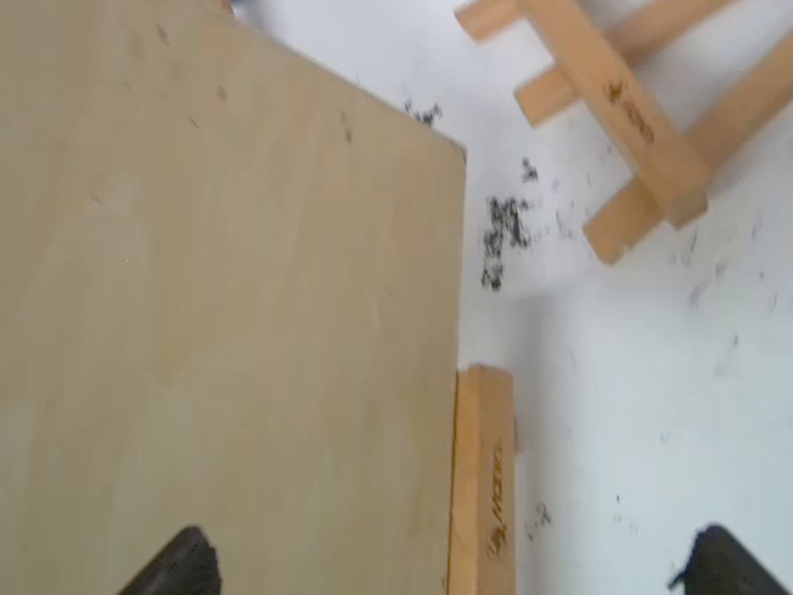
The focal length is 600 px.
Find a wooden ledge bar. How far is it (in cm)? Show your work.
Position in the image: (485, 569)
Endpoints: (449, 560), (516, 560)
Size in pixels = 516 - 449 = 67 px
Physical size ≈ 2.5 cm
Distance from the camera = focal length * physical size / size in pixels = 600 * 2.5 / 67 = 22.4 cm
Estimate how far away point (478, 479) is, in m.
0.212
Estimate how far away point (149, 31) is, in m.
0.182
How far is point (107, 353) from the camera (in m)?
0.152
